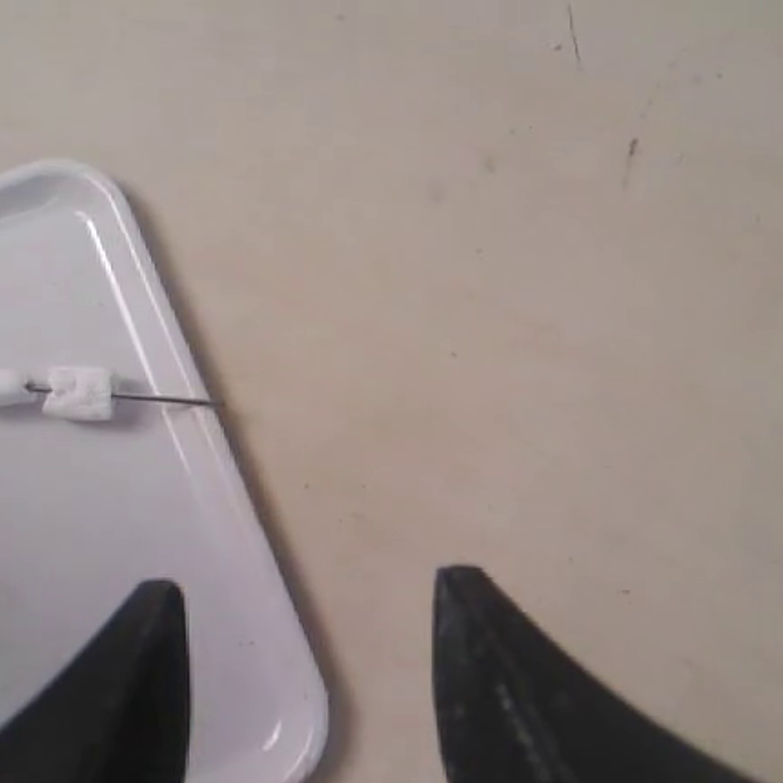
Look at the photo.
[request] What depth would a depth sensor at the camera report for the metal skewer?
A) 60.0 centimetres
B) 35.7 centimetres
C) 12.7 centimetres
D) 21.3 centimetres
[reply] B) 35.7 centimetres
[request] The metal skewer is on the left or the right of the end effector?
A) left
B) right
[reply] A) left
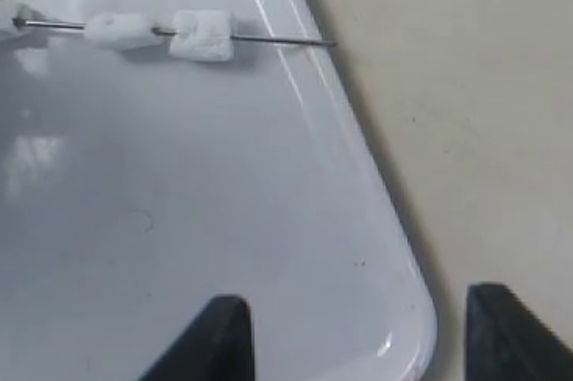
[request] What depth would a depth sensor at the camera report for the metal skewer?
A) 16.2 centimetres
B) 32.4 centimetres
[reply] B) 32.4 centimetres
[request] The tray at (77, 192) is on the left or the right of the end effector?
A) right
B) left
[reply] B) left
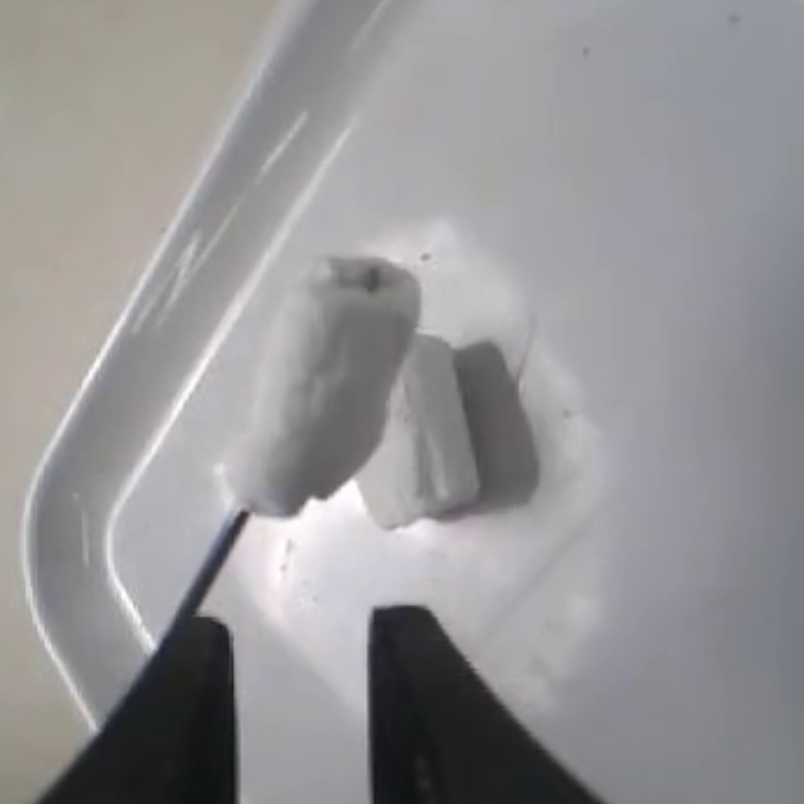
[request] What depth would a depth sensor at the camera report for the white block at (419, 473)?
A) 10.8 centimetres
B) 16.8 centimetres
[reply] B) 16.8 centimetres
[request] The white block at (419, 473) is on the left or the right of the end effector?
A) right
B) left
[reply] A) right
